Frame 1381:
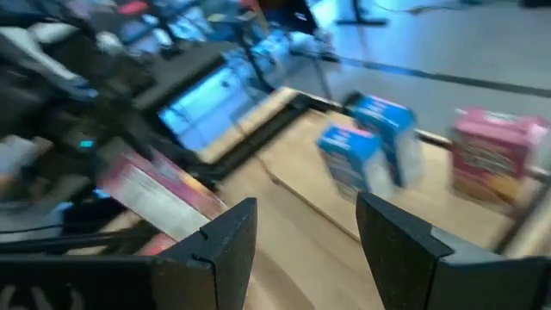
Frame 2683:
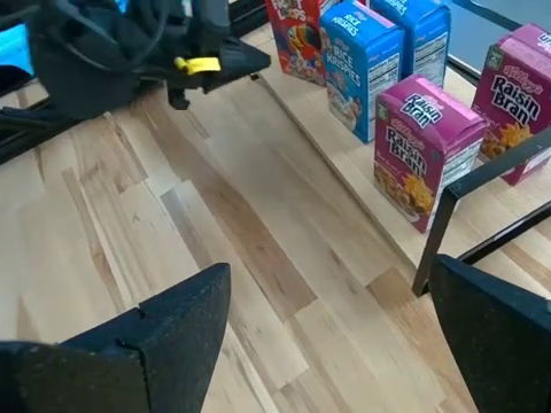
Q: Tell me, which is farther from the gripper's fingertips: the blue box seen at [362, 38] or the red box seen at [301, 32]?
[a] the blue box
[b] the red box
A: b
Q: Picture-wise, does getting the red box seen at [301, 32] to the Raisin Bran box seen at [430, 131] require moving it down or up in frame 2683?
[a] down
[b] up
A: a
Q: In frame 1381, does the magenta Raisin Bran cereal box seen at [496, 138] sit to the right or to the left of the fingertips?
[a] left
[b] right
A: b
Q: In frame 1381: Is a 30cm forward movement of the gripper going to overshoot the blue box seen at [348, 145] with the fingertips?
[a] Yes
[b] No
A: a
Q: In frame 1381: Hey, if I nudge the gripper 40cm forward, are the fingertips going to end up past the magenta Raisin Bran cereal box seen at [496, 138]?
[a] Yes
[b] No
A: a
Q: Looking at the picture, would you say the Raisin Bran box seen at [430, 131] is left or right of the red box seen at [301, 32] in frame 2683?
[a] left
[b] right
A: b
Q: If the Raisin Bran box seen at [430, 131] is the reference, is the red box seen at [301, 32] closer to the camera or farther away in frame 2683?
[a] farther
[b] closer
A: a
